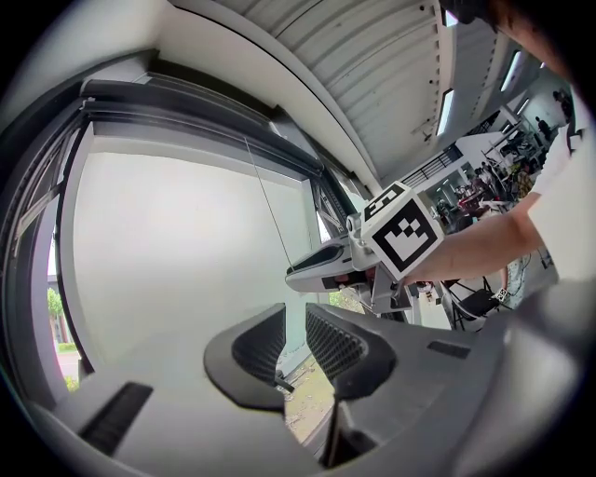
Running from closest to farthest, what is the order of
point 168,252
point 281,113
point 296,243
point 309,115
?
point 168,252 < point 296,243 < point 281,113 < point 309,115

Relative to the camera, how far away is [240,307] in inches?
14.03

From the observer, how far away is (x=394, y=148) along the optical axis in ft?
7.57

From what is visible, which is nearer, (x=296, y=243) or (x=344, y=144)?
(x=296, y=243)

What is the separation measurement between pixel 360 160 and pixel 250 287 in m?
2.35

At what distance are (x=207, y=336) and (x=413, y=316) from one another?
1998 millimetres

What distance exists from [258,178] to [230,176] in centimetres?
10.9

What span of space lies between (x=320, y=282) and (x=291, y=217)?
443 millimetres

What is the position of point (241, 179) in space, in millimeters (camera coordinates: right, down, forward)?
(-173, -184, 413)

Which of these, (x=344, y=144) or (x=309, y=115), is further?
(x=344, y=144)

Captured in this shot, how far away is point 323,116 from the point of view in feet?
3.43

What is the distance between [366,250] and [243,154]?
0.42 metres

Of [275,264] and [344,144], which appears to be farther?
[344,144]

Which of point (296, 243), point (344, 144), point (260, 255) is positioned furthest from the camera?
point (344, 144)

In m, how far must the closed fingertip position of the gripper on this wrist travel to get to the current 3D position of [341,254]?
0.09

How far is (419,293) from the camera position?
5.100 feet

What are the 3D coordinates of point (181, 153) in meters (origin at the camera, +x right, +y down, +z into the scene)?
(-0.293, -0.215, 0.268)

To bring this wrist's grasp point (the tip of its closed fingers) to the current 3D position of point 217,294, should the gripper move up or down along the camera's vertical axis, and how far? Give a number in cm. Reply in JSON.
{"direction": "down", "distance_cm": 9.4}

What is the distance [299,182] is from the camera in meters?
0.65

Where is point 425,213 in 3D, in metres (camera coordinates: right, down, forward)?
(0.113, -0.020, 0.097)

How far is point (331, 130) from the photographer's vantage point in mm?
1236

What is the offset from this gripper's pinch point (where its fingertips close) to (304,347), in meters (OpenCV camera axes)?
(0.029, 0.408, 0.385)

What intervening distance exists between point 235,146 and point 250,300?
0.44 metres

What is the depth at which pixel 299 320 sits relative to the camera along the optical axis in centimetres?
52.3

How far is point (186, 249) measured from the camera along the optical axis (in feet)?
0.91

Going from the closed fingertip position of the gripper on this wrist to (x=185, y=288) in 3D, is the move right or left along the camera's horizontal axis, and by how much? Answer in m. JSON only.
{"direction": "left", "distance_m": 0.259}

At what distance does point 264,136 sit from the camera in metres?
0.35
